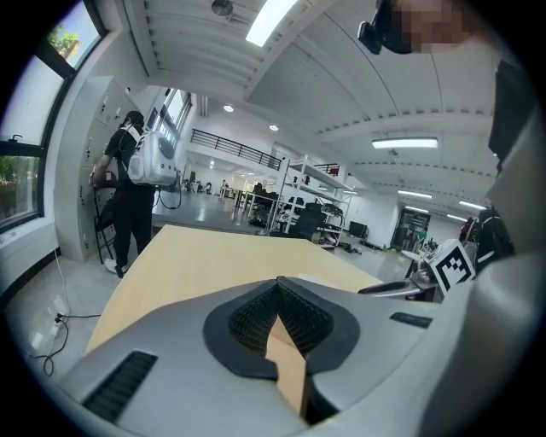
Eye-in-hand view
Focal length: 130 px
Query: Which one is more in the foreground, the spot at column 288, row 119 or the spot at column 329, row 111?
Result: the spot at column 329, row 111
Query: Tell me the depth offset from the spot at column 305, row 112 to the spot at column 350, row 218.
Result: 3.5 m
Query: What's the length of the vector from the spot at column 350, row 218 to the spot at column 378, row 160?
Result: 3.3 m
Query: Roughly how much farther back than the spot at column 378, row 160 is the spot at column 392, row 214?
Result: 1.7 m
